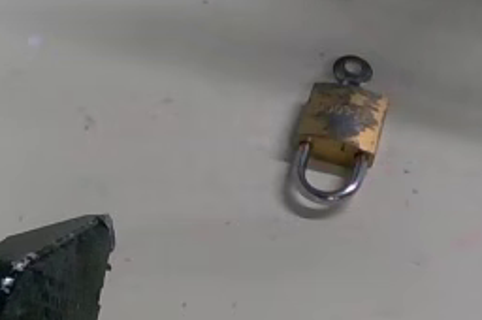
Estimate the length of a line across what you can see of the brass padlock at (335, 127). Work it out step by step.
Actual span ≈ 2.2 cm
Opposite edges: (300, 116), (376, 141)
Span in pixels = √((376 − 300)² + (141 − 116)²) = 80 px
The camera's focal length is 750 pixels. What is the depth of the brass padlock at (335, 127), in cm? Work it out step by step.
Distance = focal length × actual span ÷ span in pixels = 750 × 2.2 ÷ 80 = 20.6 cm
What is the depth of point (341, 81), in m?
0.227
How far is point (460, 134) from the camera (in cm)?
21.9
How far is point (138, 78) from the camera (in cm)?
22.4
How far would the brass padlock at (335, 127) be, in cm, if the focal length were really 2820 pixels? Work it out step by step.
Distance = focal length × actual span ÷ span in pixels = 2820 × 2.2 ÷ 80 = 77.6 cm
